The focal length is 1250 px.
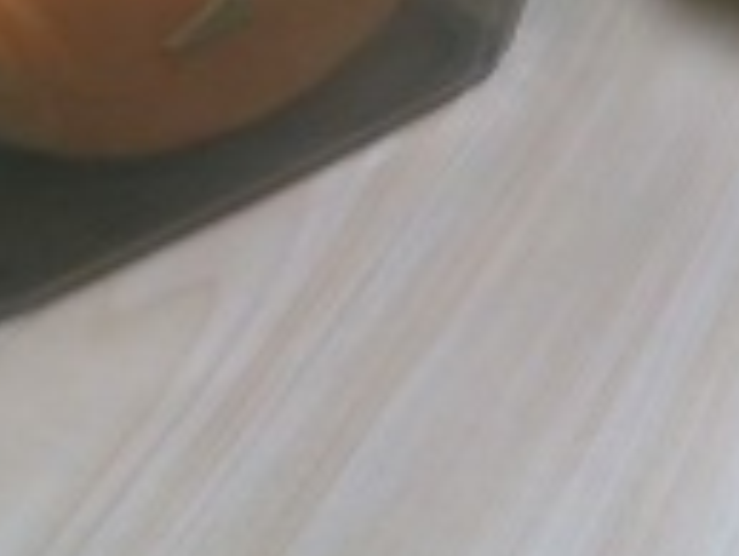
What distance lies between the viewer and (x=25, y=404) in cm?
24.7

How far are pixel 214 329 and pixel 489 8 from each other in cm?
11.2

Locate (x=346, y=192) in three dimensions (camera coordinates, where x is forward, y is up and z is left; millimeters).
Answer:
(301, 21, 6)

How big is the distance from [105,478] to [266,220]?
0.259 ft

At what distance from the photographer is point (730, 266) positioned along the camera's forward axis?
0.968 ft

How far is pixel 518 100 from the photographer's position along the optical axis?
13.16 inches

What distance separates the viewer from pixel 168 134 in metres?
0.258

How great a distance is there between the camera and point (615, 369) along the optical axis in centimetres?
26.8

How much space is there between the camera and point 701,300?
286mm

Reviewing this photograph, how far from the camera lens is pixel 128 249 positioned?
0.273 metres

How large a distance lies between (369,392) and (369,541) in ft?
0.116

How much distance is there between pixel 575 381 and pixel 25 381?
113mm

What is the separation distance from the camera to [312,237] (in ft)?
0.946

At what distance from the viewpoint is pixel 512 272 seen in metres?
0.286

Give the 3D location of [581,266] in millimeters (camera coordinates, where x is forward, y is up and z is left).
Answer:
(290, 3, -49)

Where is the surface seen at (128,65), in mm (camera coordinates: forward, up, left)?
(237, 41, 46)

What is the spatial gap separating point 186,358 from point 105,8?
0.075 metres
